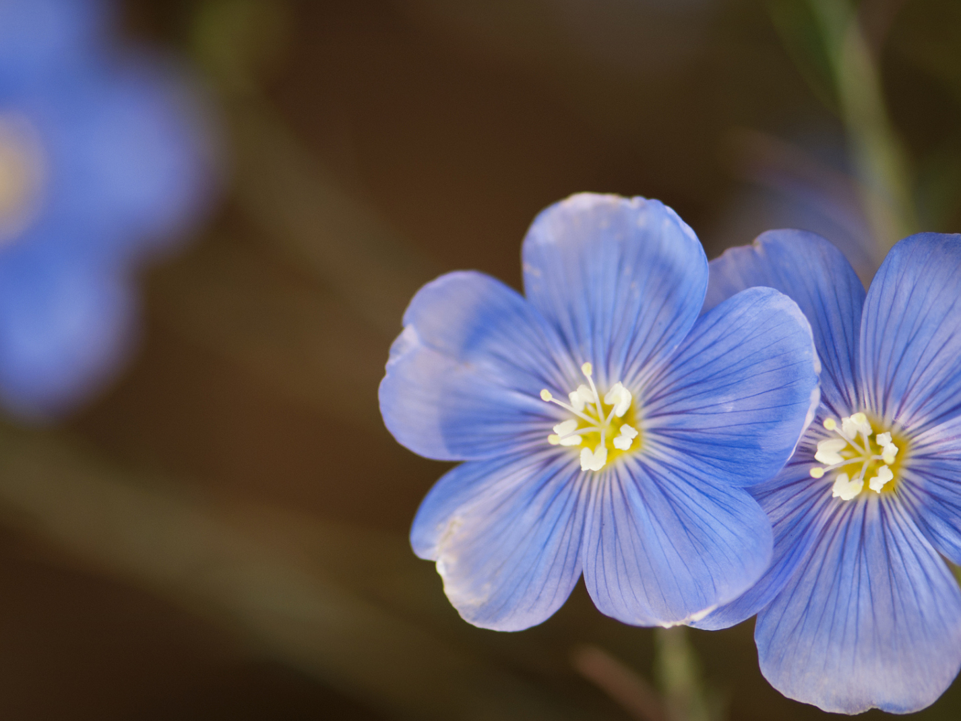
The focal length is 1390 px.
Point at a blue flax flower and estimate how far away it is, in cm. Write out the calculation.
Pixel: (908, 468)
Edges: (881, 706), (939, 234)
Apparent span = sqrt((939 - 881)**2 + (706 - 234)**2) = 476 px
Actual span ~ 3.3 cm
Depth = focal length * actual span / apparent span = 1390 * 3.3 / 476 = 9.6 cm
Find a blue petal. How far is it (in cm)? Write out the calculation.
Pixel: (865, 615)
Edges: (826, 708), (907, 513)
Apparent span = sqrt((907 - 826)**2 + (708 - 513)**2) = 211 px
Actual span ~ 1.5 cm
Depth = focal length * actual span / apparent span = 1390 * 1.5 / 211 = 9.9 cm
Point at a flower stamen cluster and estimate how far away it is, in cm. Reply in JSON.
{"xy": [594, 420], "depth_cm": 11.1}
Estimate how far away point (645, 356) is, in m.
0.109
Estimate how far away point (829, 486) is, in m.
0.103
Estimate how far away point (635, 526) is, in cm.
10.4
